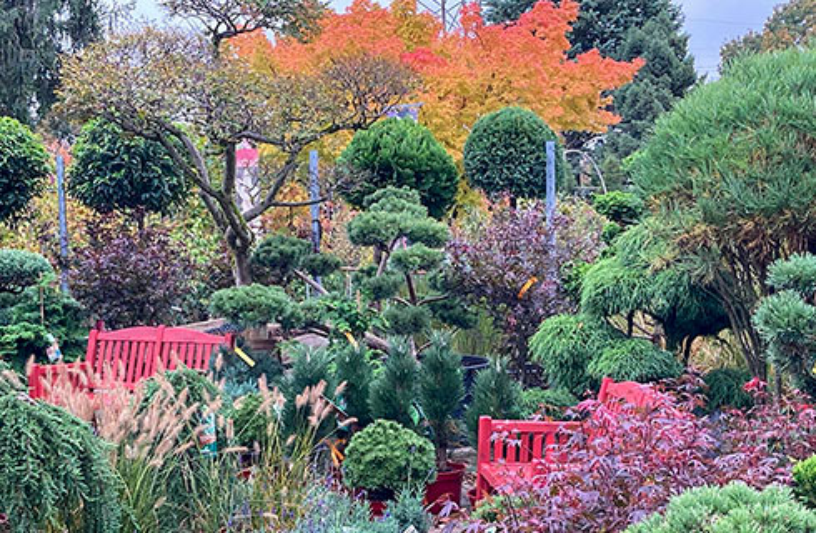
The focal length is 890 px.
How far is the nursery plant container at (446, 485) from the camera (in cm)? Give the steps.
Endpoints: (447, 463), (440, 511)
Real span ~ 26.9 cm
Apparent span = sqrt((447 - 440)**2 + (511 - 463)**2) = 49 px
Distance = focal length * real span / apparent span = 890 * 26.9 / 49 = 488.6 cm
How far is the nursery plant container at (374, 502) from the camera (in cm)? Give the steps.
Endpoints: (352, 493), (394, 493)
Real span ~ 20.4 cm
Apparent span = 394 - 352 = 42 px
Distance = focal length * real span / apparent span = 890 * 20.4 / 42 = 432.3 cm
